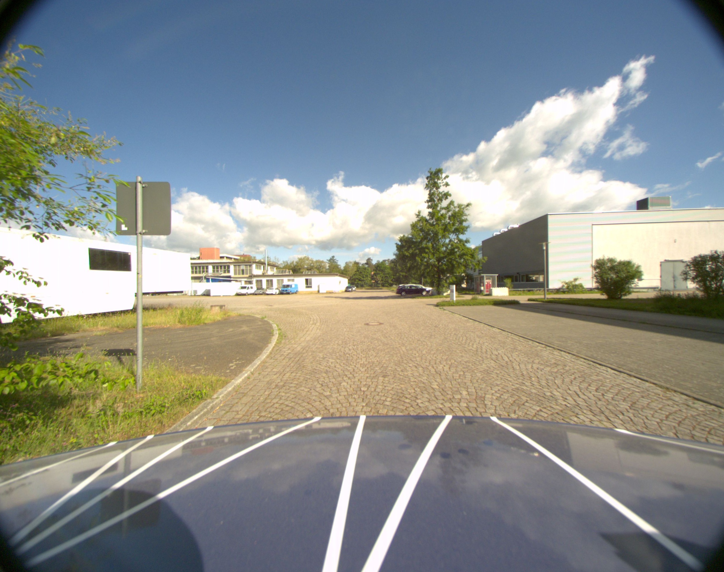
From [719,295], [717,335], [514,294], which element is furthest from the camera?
[514,294]

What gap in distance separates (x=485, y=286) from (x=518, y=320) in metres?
19.7

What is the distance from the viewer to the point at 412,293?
34797 millimetres

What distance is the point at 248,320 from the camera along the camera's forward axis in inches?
497

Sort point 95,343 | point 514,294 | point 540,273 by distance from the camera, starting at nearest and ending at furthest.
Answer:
point 95,343
point 514,294
point 540,273

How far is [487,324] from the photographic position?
371 inches

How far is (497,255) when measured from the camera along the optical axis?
129 feet

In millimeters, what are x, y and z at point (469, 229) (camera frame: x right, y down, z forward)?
(11111, -6249, 26714)

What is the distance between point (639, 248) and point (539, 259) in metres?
9.43

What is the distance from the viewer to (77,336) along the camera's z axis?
9009 millimetres

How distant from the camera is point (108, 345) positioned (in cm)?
745

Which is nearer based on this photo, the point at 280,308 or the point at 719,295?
the point at 719,295

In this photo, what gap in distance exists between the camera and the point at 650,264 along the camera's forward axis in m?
27.0

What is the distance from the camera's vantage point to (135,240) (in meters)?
3.46

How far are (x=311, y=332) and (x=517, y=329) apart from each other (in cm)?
714

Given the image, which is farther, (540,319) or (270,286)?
(270,286)

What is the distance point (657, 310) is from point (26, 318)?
17.5 meters

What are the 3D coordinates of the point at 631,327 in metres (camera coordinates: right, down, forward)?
(8.38, 1.21, 7.97)

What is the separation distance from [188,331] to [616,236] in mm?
38512

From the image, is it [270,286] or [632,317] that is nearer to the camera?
[632,317]

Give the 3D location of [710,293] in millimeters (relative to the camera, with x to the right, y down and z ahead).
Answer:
(14451, 196, 10587)

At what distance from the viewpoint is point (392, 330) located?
29.5ft

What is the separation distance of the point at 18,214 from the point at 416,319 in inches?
434
